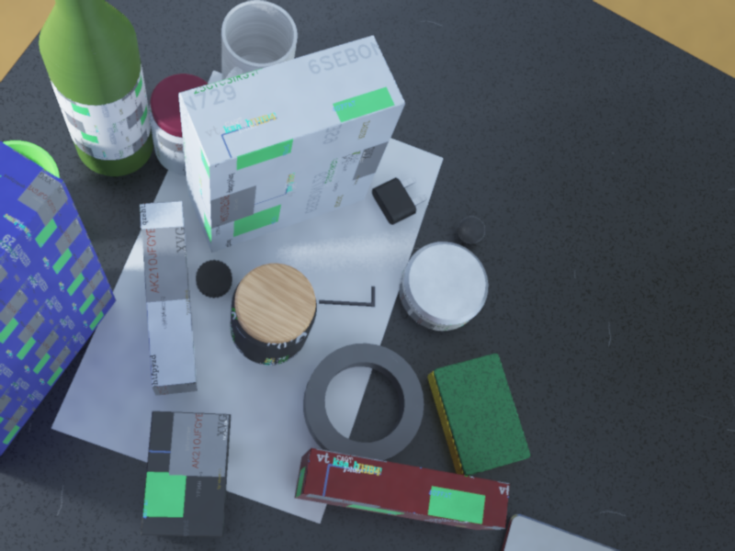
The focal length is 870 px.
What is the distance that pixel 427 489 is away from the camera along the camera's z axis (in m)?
0.74

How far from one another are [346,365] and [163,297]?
0.18m

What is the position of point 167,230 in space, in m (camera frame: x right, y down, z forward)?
(-0.186, -0.042, 0.809)

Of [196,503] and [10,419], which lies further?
[10,419]

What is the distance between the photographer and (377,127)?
2.372ft

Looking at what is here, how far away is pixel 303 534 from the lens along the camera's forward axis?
2.616 ft

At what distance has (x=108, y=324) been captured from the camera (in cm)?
82.3

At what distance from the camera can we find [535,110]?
3.165 ft

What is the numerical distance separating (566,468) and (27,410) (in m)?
0.51

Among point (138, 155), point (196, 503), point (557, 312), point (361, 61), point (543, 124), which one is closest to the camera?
point (196, 503)

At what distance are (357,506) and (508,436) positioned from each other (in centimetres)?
16.1

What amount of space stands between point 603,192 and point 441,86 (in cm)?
21.1

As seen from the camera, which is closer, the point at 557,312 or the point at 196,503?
the point at 196,503

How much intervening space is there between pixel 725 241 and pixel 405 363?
1.302 ft

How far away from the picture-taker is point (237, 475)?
803 millimetres

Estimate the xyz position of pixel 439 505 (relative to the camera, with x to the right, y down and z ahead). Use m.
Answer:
(0.061, 0.194, 0.734)

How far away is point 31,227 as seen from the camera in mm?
546

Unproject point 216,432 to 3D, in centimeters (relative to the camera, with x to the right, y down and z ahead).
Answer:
(-11.4, 11.9, 65.7)

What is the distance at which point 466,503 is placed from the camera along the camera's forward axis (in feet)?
2.42

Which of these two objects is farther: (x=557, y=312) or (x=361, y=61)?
(x=557, y=312)

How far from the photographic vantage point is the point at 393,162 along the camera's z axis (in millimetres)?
919

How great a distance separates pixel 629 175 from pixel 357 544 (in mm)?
492

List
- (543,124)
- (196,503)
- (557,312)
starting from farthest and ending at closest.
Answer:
(543,124) → (557,312) → (196,503)
